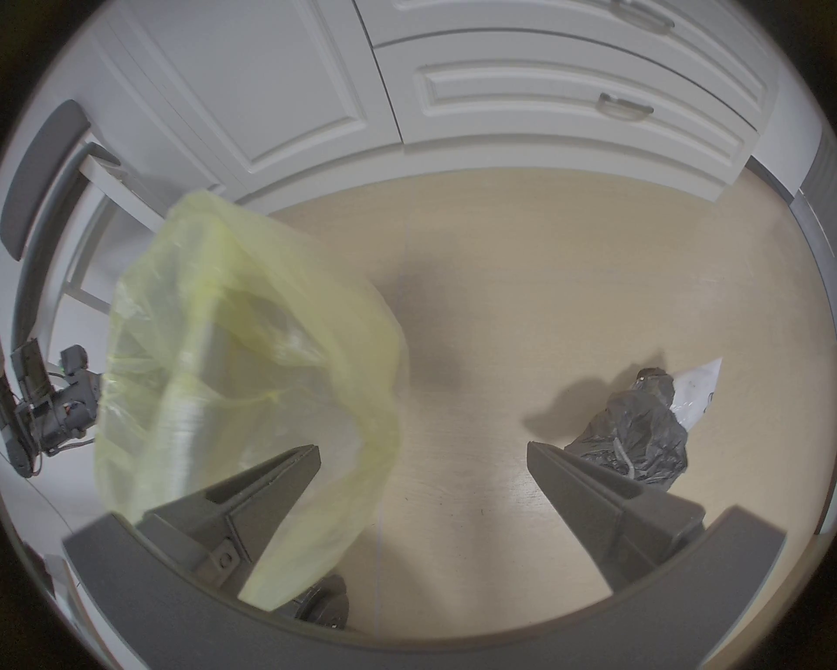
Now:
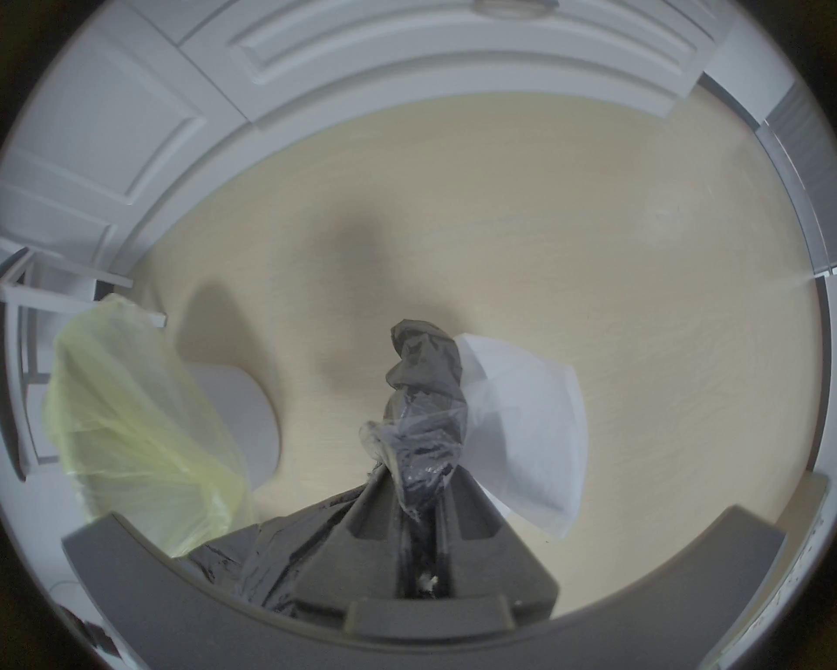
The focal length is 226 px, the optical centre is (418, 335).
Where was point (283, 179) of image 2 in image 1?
[419, 199]
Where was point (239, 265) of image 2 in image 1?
[366, 258]
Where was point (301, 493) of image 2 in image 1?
[382, 490]
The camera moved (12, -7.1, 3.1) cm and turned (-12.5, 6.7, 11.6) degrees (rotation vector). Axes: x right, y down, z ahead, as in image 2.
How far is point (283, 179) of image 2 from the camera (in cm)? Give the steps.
In image 1: (419, 199)
Lens distortion: too large to triangulate
Depth: about 28.9 cm
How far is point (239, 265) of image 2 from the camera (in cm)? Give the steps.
In image 1: (366, 258)
Lens distortion: too large to triangulate
Depth: about 28.8 cm
